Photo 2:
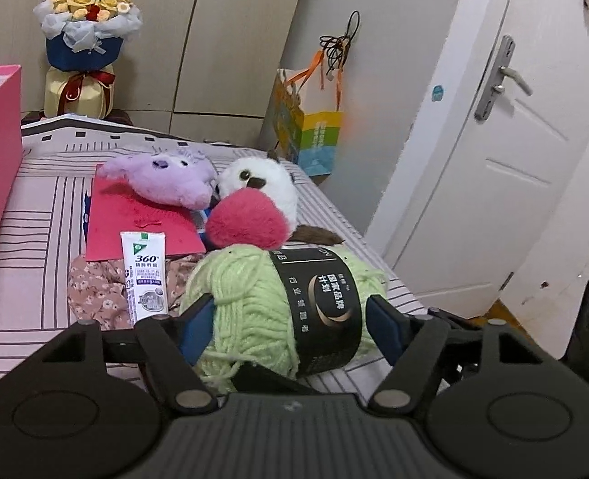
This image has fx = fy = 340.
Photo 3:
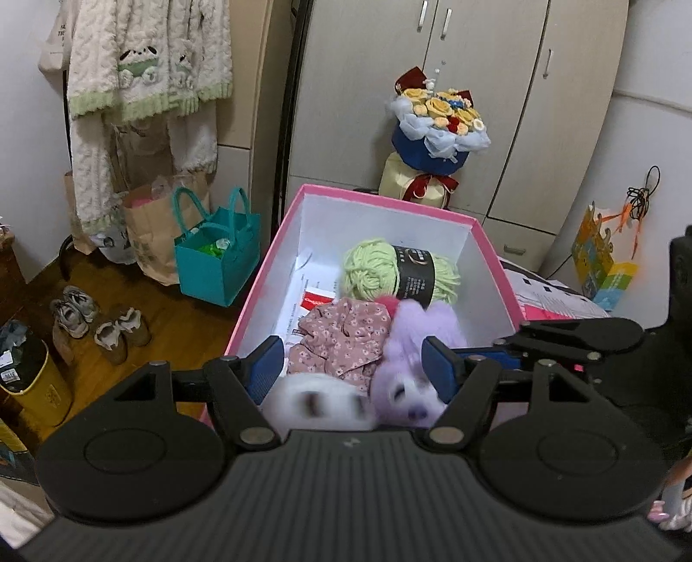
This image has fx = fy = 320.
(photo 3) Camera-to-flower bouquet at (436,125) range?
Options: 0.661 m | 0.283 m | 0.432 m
0.661 m
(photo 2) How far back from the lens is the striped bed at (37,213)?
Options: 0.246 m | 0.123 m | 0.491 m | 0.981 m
0.246 m
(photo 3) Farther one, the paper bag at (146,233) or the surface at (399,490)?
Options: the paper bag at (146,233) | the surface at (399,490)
the paper bag at (146,233)
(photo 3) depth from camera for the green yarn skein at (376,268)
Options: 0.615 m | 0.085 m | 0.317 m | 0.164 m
0.317 m
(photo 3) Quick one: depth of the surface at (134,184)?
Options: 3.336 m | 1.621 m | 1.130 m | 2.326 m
1.130 m
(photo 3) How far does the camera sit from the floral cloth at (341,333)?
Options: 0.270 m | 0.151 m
0.270 m
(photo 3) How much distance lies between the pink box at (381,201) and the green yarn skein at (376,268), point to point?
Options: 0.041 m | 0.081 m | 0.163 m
0.081 m
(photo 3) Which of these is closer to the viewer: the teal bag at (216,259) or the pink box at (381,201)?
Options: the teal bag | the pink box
the pink box
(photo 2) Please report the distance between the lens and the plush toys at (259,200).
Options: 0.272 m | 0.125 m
0.272 m
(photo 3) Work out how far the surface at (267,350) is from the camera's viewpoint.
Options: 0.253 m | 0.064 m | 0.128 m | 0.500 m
0.128 m
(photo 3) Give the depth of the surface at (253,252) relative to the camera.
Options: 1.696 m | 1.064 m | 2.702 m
1.064 m
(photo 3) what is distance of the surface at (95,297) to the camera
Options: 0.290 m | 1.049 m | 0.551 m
1.049 m
